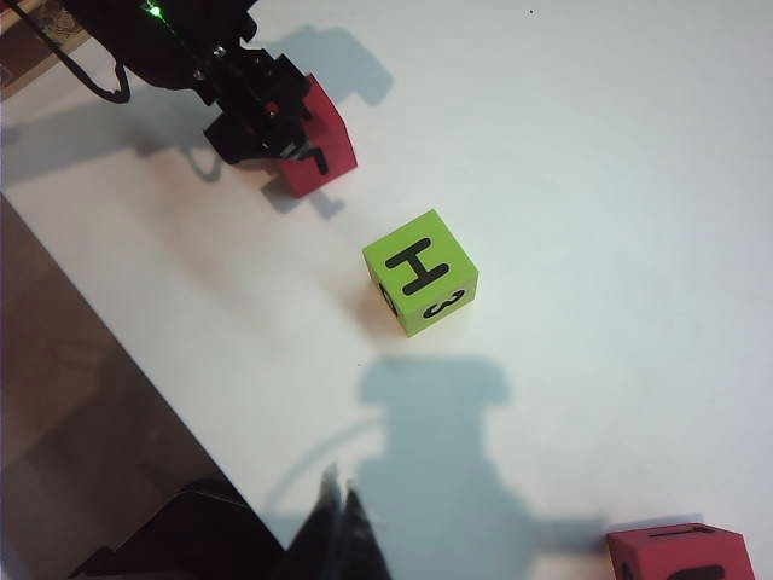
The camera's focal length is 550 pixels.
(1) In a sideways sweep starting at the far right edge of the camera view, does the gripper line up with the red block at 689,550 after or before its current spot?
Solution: before
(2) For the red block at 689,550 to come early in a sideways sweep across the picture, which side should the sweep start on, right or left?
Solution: right
